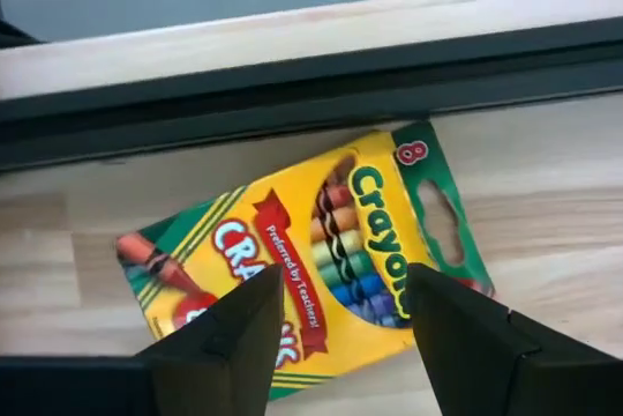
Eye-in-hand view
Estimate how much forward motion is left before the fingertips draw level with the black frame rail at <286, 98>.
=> around 2.6 centimeters
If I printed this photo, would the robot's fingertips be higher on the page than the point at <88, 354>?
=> yes
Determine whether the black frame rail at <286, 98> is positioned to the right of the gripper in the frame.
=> no
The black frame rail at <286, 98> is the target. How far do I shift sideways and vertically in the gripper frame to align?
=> 1.9 centimeters left / 4.8 centimeters up
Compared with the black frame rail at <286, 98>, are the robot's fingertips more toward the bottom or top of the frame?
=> bottom
